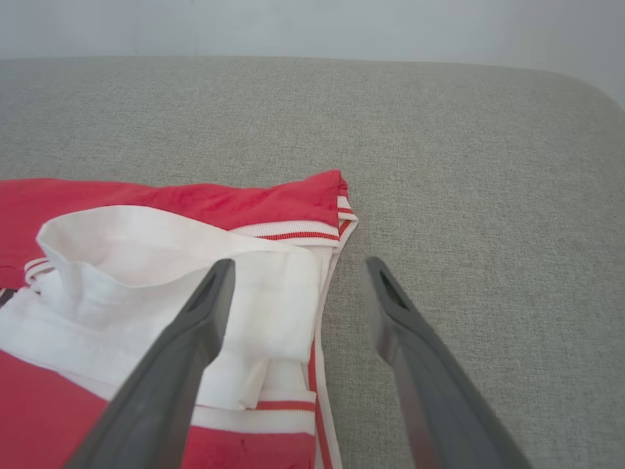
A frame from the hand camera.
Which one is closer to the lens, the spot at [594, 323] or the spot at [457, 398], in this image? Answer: the spot at [457, 398]
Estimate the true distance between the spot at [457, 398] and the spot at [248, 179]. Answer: about 18.8cm
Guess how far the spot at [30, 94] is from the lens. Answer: about 29.5cm
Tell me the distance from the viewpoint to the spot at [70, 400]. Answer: about 13.2cm
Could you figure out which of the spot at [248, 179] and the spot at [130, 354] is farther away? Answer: the spot at [248, 179]
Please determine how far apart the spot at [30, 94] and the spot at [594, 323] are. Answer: about 46.9cm
